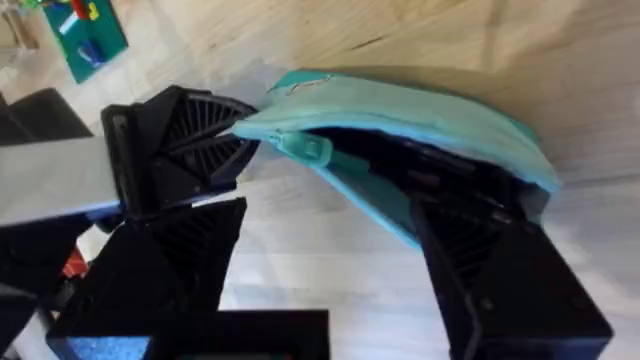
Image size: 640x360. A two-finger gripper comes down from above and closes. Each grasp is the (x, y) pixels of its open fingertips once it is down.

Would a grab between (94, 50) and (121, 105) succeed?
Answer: No

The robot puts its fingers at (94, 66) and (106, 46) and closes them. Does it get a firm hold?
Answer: Yes

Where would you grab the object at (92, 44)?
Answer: [[85, 22], [112, 79]]

